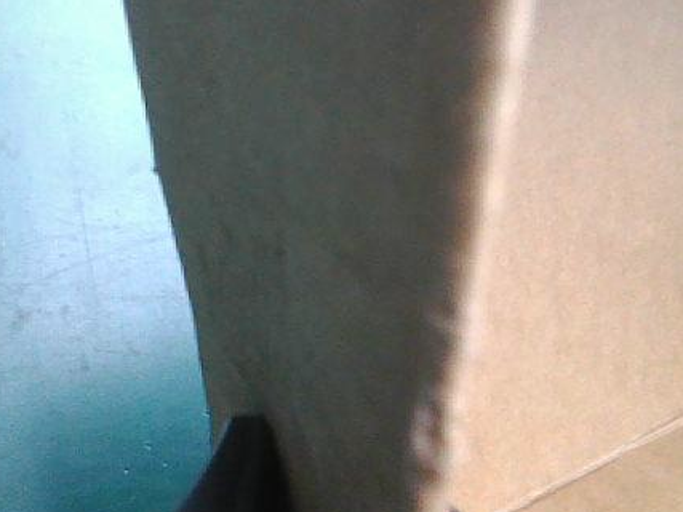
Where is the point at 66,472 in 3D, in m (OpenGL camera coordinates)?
(-0.116, -0.092, -0.331)

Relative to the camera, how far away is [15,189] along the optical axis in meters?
0.361

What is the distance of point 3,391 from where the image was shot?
0.332 metres

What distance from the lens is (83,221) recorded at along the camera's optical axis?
1.209 ft

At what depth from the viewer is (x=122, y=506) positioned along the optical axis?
0.335m

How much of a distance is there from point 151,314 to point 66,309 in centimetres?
3.8

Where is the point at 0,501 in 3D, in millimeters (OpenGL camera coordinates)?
(-139, -100, -318)

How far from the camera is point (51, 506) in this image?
1.066 ft

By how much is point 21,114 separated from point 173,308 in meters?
0.117

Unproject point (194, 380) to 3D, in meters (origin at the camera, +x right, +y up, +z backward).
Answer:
(-0.069, -0.058, -0.365)

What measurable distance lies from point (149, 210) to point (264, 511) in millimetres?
311

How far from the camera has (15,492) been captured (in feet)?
1.055

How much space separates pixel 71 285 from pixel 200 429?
8.9 centimetres

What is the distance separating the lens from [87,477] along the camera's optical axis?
33.4 centimetres

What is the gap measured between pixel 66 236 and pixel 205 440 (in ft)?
0.376

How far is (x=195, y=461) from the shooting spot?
0.354m

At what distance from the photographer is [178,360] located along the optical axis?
14.38 inches
